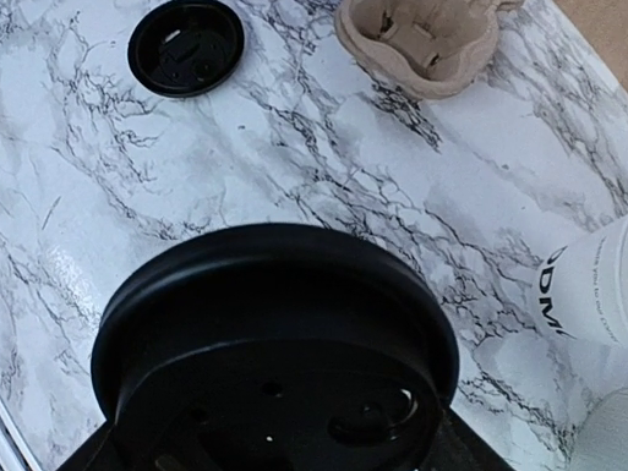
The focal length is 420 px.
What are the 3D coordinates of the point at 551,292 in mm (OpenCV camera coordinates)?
(157, 39, 248)

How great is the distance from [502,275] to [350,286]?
24.3 centimetres

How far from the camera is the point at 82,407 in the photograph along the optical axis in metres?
0.251

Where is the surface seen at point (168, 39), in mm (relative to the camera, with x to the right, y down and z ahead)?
(-113, -155, 295)

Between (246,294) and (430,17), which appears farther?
(430,17)

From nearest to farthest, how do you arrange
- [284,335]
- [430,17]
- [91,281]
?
[284,335] < [91,281] < [430,17]

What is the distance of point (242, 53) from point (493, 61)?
20.9cm

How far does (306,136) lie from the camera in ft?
0.964

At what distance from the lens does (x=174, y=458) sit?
8.0 cm

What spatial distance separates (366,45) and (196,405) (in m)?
0.238

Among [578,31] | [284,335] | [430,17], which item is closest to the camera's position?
[284,335]

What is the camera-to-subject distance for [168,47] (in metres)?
0.294

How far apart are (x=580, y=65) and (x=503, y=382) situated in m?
0.289

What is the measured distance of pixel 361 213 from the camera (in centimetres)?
28.5

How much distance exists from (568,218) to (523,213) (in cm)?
4.4

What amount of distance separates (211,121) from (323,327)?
25.6 cm

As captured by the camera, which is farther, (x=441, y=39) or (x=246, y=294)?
(x=441, y=39)

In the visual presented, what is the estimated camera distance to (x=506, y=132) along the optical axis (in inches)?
11.91

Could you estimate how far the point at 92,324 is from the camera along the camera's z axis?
0.262 m

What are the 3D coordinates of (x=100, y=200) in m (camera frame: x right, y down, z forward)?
(-0.154, -0.025, 0.278)

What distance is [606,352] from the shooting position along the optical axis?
0.904ft

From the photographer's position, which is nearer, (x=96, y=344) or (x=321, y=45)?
(x=96, y=344)

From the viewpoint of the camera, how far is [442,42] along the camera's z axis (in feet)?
0.972
